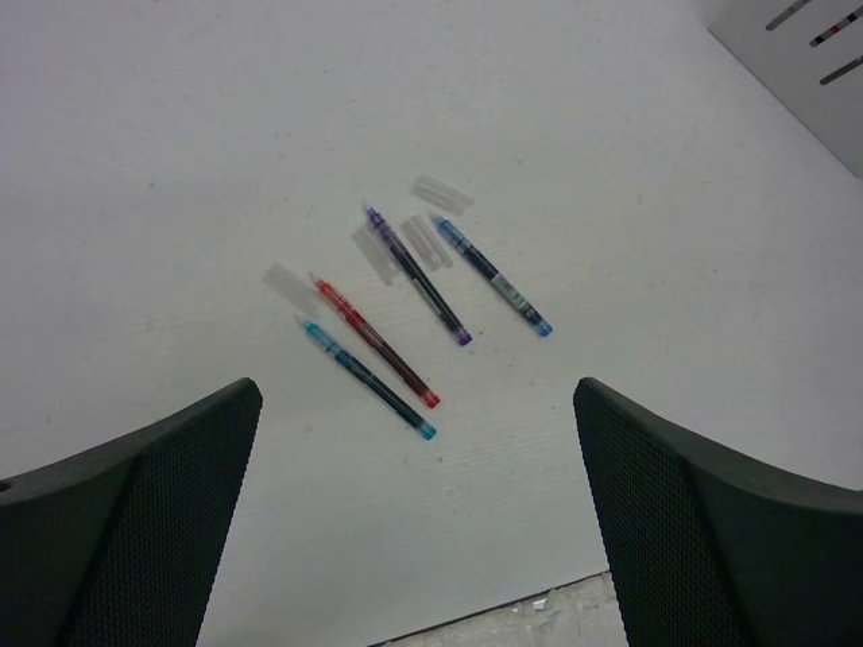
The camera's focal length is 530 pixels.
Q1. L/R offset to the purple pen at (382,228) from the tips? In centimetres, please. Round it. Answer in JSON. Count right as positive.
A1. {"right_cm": -3}

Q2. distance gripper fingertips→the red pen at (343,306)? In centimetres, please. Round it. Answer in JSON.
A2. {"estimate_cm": 22}

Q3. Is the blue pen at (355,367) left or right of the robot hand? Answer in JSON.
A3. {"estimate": "left"}

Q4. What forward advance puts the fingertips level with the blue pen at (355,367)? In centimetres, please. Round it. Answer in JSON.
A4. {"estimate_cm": 13}

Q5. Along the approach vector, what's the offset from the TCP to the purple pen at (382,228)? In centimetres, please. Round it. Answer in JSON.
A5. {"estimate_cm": 21}

